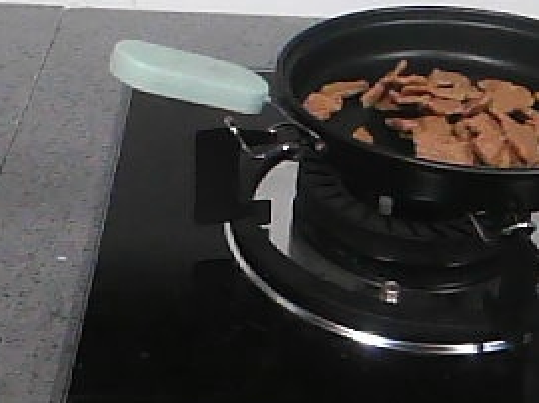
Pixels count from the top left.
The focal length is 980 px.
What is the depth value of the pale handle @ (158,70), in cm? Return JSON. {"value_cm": 36.2}
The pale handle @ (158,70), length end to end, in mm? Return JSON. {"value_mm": 62}
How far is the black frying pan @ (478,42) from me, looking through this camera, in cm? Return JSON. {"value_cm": 49.8}
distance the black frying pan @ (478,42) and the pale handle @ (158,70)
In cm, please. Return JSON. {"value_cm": 20.4}
